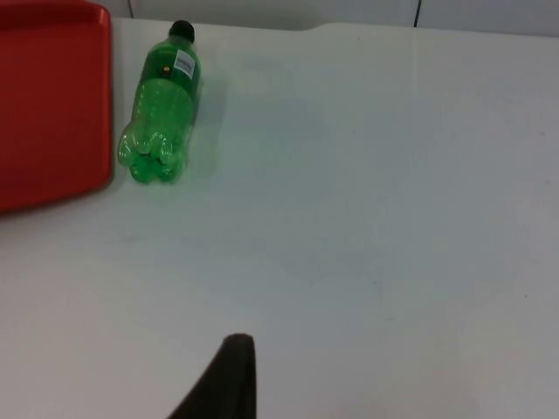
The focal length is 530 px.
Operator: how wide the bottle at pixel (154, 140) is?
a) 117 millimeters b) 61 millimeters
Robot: b) 61 millimeters
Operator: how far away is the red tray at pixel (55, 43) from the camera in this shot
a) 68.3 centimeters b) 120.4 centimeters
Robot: a) 68.3 centimeters
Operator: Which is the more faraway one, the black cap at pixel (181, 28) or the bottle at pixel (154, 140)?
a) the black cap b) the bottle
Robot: a) the black cap
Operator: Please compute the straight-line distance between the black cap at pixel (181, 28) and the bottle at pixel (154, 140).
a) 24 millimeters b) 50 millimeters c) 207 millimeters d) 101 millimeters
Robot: c) 207 millimeters
